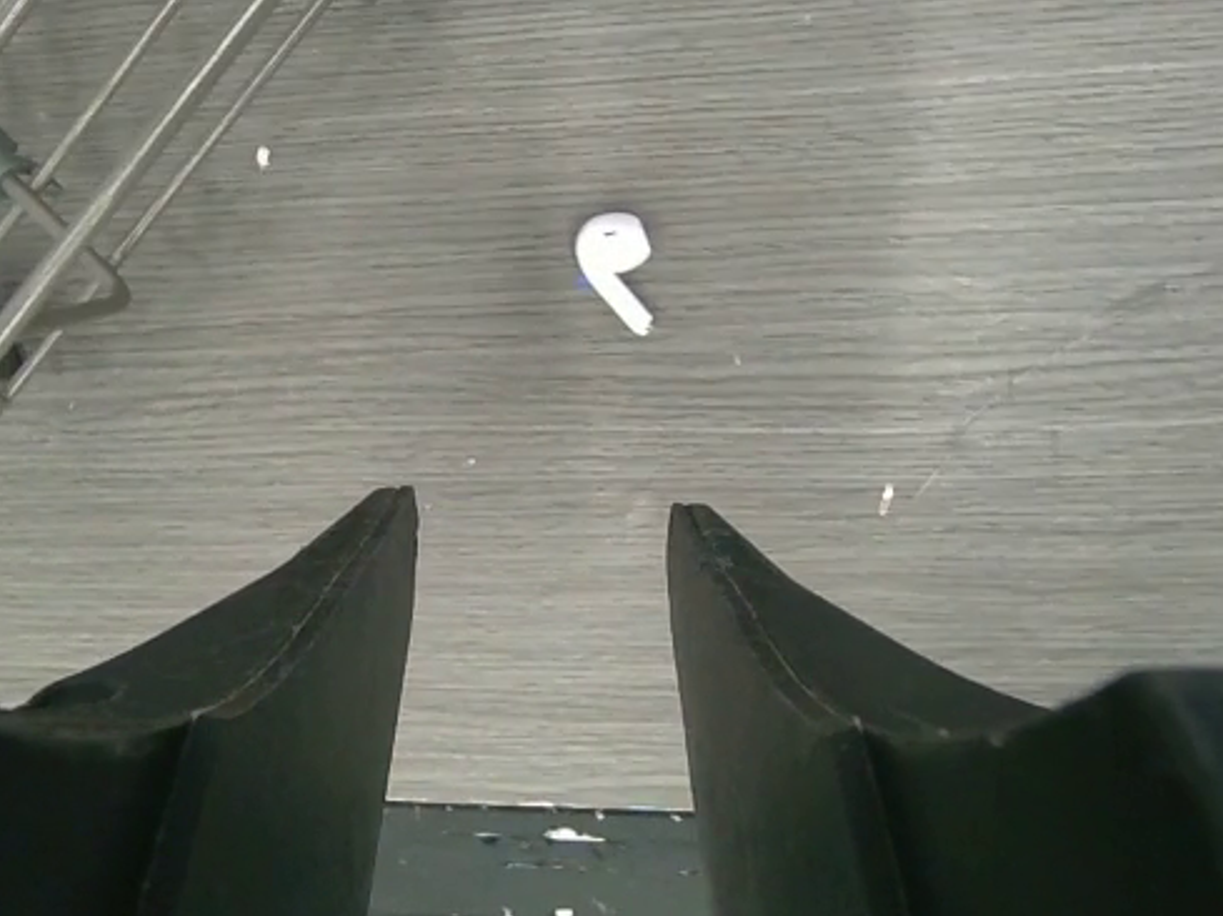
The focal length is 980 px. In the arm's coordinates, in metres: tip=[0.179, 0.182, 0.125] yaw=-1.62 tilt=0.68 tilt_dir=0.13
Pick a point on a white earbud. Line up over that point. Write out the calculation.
White earbud: at (611, 241)
Where the gripper would land: (607, 397)
Error right in the image ~ 0.001 m
Error up in the image ~ 0.040 m
Image right, in the arm's axes = (cos(yaw), sin(yaw)) = (cos(-1.62), sin(-1.62)) = (-0.049, -0.999)
Image up, in the arm's axes = (-sin(yaw), cos(yaw)) = (0.999, -0.049)
Move = error right * image right + error up * image up = 0.001 * (-0.049, -0.999) + 0.040 * (0.999, -0.049) = (0.040, -0.003) m
New position = tip + move = (0.179, 0.182) + (0.040, -0.003) = (0.219, 0.179) m
Length of the move = sqrt(0.040**2 + (-0.003)**2) = 0.040 m
Lined up before the move (within 0.02 m)? 0.040 >= 0.02, so no
